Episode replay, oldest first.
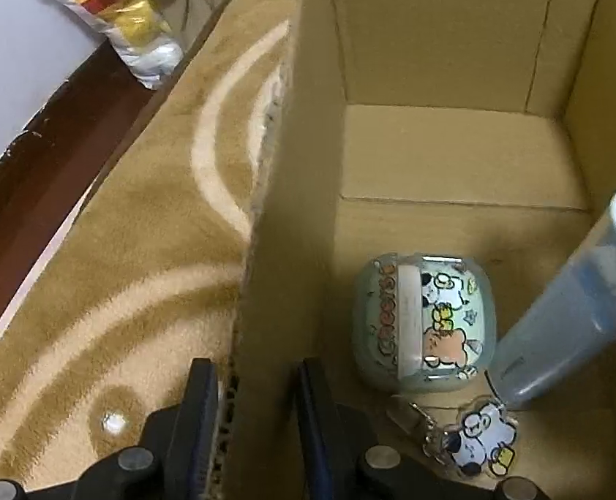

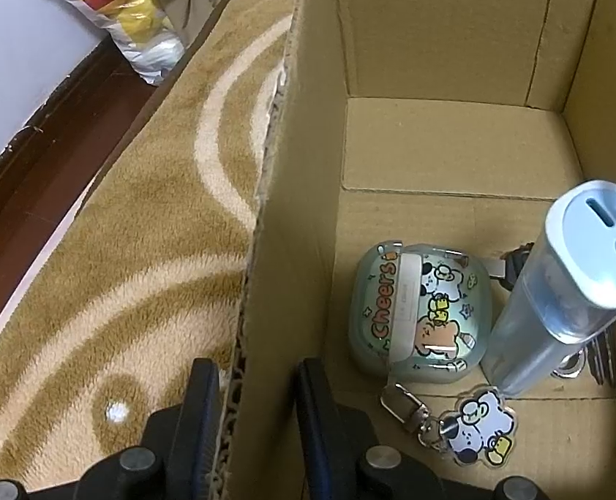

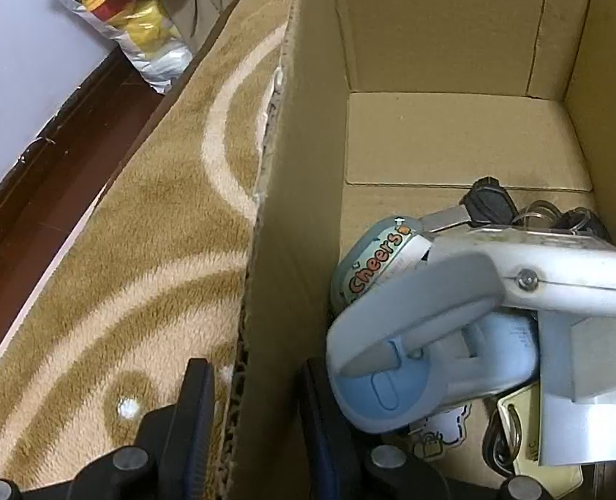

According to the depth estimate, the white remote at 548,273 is 90 millimeters from the camera.
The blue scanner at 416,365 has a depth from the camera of 89 millimeters.
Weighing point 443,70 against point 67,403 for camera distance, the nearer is point 67,403.
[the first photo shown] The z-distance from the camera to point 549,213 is 205 millimeters.
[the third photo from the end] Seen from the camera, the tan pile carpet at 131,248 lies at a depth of 241 millimeters.
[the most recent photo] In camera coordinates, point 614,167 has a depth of 180 millimeters.
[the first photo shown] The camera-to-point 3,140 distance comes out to 823 millimeters.
